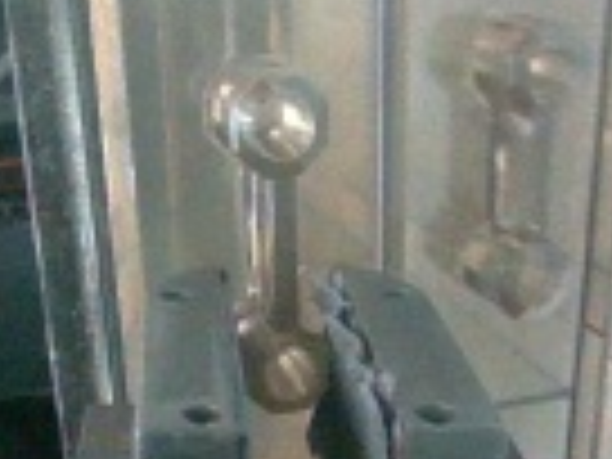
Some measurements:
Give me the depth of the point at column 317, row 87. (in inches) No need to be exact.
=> 4 inches
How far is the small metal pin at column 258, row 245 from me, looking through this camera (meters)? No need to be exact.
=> 0.10 meters
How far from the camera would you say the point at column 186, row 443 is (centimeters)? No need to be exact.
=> 8 centimeters
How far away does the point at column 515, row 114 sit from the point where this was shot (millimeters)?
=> 108 millimeters
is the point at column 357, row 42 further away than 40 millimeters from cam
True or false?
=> True
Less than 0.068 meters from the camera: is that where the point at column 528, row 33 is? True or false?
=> False
